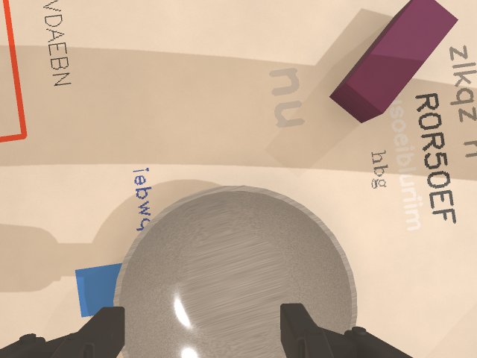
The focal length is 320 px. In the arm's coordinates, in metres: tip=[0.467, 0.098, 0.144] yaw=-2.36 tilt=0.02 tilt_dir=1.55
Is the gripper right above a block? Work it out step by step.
Block: at (393, 59)
Where the gripper would land: (212, 273)
Gap right in the image ≈ 0.108 m
Gap up in the image ≈ 0.131 m
Image right, in the arm's axes = (cos(yaw), sin(yaw)) = (cos(-2.36), sin(-2.36)) = (-0.710, -0.704)
Image up, in the arm's axes = (-sin(yaw), cos(yaw)) = (0.704, -0.710)
Move = gap right × image right + gap up × image up = 0.108 × (-0.710, -0.704) + 0.131 × (0.704, -0.710) = (0.016, -0.169) m
New position = tip + move = (0.467, 0.098) + (0.016, -0.169) = (0.483, -0.071) m
Distance to move = √(0.016² + (-0.169)²) = 0.170 m
Lined up (within 0.02 m)? 0.170 ≥ 0.02, so no
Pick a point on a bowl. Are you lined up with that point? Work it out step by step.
Bowl: at (230, 276)
Where the gripper would land: (212, 273)
Gap right in the image ≈ 0.012 m
Gap up in the image ≈ -0.002 m
Image right, in the arm's axes = (cos(yaw), sin(yaw)) = (cos(-2.36), sin(-2.36)) = (-0.710, -0.704)
Image up, in the arm's axes = (-sin(yaw), cos(yaw)) = (0.704, -0.710)
Move = gap right × image right + gap up × image up = 0.012 × (-0.710, -0.704) + (-0.002) × (0.704, -0.710) = (-0.010, -0.007) m
New position = tip + move = (0.467, 0.098) + (-0.010, -0.007) = (0.457, 0.091) m
Distance to move = √((-0.010)² + (-0.007)²) = 0.012 m
Lined up (within 0.02 m)? 0.012 < 0.02, so yes
